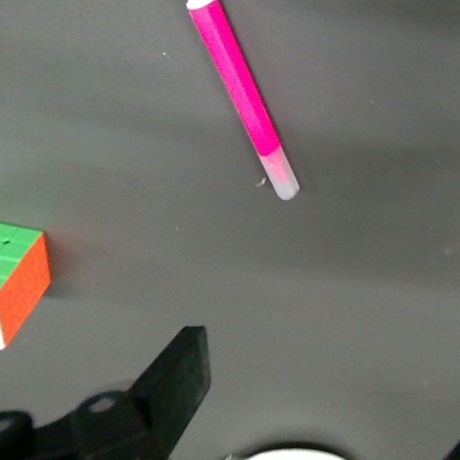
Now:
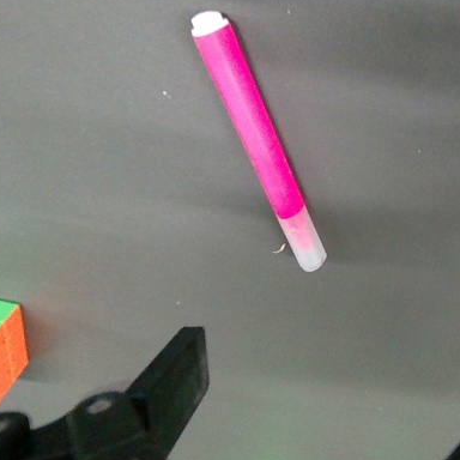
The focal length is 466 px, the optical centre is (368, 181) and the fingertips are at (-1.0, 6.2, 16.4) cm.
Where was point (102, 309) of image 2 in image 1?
[113, 235]
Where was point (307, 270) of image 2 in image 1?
[284, 199]
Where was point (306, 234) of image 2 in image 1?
[282, 169]
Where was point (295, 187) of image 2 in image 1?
[273, 131]
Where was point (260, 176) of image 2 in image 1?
[244, 121]
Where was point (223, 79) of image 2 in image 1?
[212, 44]
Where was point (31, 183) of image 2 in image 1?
[51, 128]
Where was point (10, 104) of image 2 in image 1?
[33, 62]
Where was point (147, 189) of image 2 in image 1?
[150, 132]
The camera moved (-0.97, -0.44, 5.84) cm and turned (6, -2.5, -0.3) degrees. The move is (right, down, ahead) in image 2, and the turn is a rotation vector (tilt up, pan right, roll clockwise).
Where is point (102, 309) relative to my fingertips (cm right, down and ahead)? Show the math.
Match in image 1: (113, 235)
Lens distortion: small
Without the rotation = (113, 235) rotated by (-6, 2.5, 0.3) degrees = (134, 282)
Disparity in x = 134 − 102 = 32 px
Pixels from centre = 134 − 368 = -234 px
Depth = (focal length × move right − pixels from centre × move ahead) / disparity = (466 × (-0.97) − (-234) × 5.84) / 32 = (-452.02 − (-1366.56)) / 32 = 914.54 / 32 = 28.6 cm
Right of the camera ≈ -16.5 cm
Down from the camera ≈ 8.0 cm
From the fingertips = (right, down, depth) − fingertips = (-16.5, 8.0, 28.6) − (-1.0, 6.2, 16.4) = (-15.5, 1.8, 12.2) cm
Between the fingers? no
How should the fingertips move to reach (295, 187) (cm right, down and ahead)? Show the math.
Match in image 1: (273, 131)
Lens distortion: small
Without the rotation = (273, 131) rotated by (-6, 2.5, 0.3) degrees = (295, 180)
Disparity in y = 180 − 187 = -7 px, too small to triangulate
Estimated depth ≈ 22.3 cm
Right of the camera = (x − centre x) × depth / focal length = (295 − 368) × 22.3 / 466 = -3.5 cm
Down from the camera = (y − centre y) × depth / focal length = (187 − 181) × 22.3 / 466 = 0.3 cm
From the fingertips = (right, down, depth) − fingertips = (-3.5, 0.3, 22.3) − (-1.0, 6.2, 16.4) = (-2.5, -5.9, 5.9) cm
Between the fingers? no
